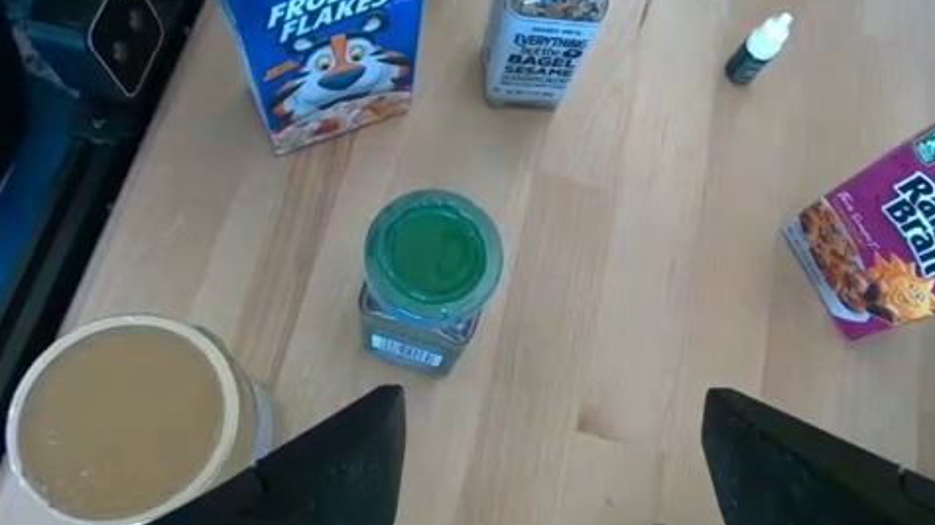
If you ran np.flipud on the photo, which side would the blue cereal box at <321, 12> appear on, right or left?
(A) right (B) left
B
Placing cropped thumbnails of the green-lidded jar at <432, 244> and the tan round lid side by side in their original left-to-right order, which would be at the right end, the green-lidded jar or the tan round lid?
(A) the tan round lid (B) the green-lidded jar
B
Would moving the green-lidded jar rightward in the camera view bring it horizontally closer to the tan round lid?
(A) no (B) yes
A
With the camera turning rightward, would whatever is at the centre of the current view leave the shot earlier or later than the blue cereal box at <321, 12>?
(A) earlier (B) later
B
